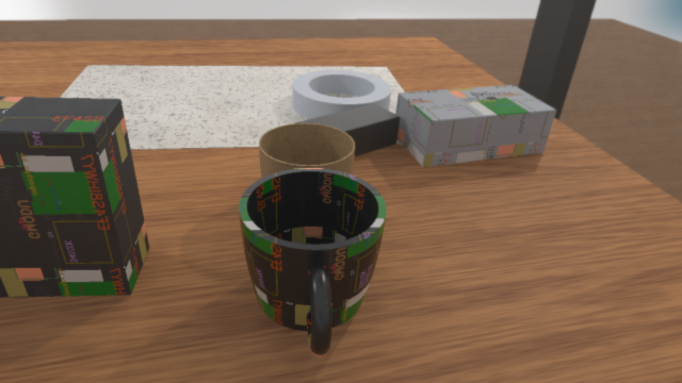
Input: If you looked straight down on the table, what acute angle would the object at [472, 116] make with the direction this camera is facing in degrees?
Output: approximately 70°
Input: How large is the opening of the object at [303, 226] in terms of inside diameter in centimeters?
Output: approximately 7.3 centimeters
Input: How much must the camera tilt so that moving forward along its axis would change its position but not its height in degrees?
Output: approximately 32°
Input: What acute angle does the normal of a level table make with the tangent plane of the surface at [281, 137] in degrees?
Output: approximately 1°
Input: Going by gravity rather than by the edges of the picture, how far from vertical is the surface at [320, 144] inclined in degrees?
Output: approximately 2°
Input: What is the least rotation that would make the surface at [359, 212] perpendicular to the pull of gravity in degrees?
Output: approximately 86°
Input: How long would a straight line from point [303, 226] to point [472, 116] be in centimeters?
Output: approximately 20.7 centimeters
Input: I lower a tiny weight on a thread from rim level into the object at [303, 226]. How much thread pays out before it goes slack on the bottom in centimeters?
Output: approximately 6.3 centimeters
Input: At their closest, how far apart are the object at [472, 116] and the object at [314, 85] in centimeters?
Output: approximately 3.6 centimeters
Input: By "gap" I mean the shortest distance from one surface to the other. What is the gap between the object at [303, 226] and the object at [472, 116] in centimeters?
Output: approximately 15.2 centimeters
